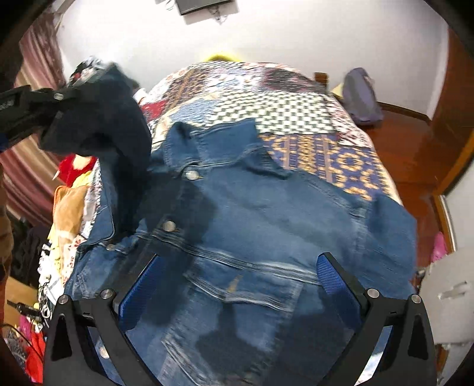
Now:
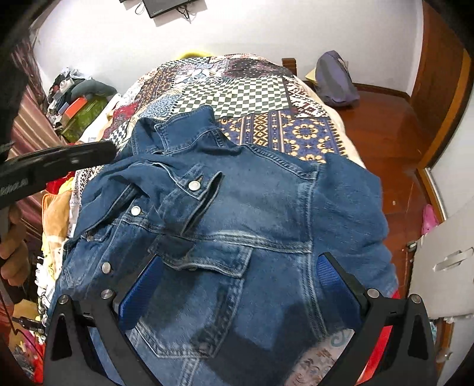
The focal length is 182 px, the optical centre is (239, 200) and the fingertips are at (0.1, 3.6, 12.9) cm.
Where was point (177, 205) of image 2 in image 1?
[219, 227]
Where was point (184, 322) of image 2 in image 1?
[230, 353]
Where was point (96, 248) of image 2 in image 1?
[119, 261]
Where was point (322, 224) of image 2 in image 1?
[370, 265]
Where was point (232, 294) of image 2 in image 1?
[280, 328]
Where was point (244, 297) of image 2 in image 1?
[292, 331]
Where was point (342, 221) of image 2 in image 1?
[388, 264]
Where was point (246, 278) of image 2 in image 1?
[295, 313]
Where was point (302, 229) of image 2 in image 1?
[351, 268]
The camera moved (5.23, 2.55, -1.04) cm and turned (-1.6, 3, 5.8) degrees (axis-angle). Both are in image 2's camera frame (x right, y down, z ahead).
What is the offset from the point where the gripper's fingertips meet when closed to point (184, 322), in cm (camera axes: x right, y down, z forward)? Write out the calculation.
In image 1: (230, 353)
Lens distortion: too large to triangulate
Depth ≈ 14.7 cm
Right of the camera ≈ -5.5 cm
Down from the camera ≈ 12.1 cm
Offset = (right, down, depth) - fingertips = (-5.5, 12.1, 14.7) - (0.1, 3.6, 12.9) = (-5.6, 8.5, 1.8) cm
If I closed now, would that point be between the fingertips? no
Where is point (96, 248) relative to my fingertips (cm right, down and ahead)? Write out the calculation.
In image 1: (119, 261)
Lens distortion: too large to triangulate
Depth ≈ 22.3 cm
Right of the camera ≈ -23.4 cm
Down from the camera ≈ 7.8 cm
Offset = (right, down, depth) - fingertips = (-23.4, 7.8, 22.3) - (0.1, 3.6, 12.9) = (-23.5, 4.2, 9.4) cm
If I closed now, would that point be between the fingertips? no
